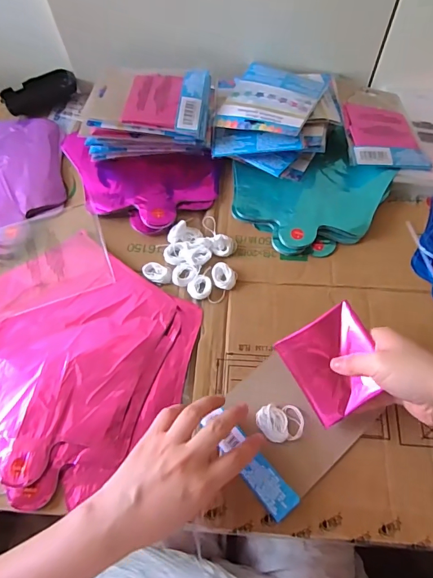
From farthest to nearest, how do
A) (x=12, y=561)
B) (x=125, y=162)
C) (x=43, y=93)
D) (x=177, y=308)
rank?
(x=43, y=93) > (x=125, y=162) > (x=177, y=308) > (x=12, y=561)

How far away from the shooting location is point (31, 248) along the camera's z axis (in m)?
0.485

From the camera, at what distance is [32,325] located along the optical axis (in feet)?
1.460

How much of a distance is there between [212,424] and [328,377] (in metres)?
0.123

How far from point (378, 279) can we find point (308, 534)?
0.898ft

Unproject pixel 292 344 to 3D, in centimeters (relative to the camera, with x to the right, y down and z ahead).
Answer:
(7.6, 5.5, 40.3)

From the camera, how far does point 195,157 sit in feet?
1.802

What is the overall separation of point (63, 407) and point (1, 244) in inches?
8.87

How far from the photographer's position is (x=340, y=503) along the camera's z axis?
0.372 meters

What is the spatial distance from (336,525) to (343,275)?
25.4 centimetres

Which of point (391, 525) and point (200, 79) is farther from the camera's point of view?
point (200, 79)

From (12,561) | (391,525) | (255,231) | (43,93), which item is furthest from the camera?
(43,93)

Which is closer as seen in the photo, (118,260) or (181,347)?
(181,347)

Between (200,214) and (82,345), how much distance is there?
8.51 inches

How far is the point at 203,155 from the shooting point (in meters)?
0.549

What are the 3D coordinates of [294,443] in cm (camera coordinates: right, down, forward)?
(7.6, 14.9, 39.1)

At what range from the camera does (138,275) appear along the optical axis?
46.9 cm

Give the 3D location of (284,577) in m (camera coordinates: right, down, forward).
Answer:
(0.078, 0.328, 0.469)

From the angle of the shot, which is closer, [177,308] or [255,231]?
[177,308]

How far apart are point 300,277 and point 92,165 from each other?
32.7cm

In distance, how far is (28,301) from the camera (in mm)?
461

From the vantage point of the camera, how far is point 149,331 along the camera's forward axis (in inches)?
17.13

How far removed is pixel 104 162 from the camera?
561 mm
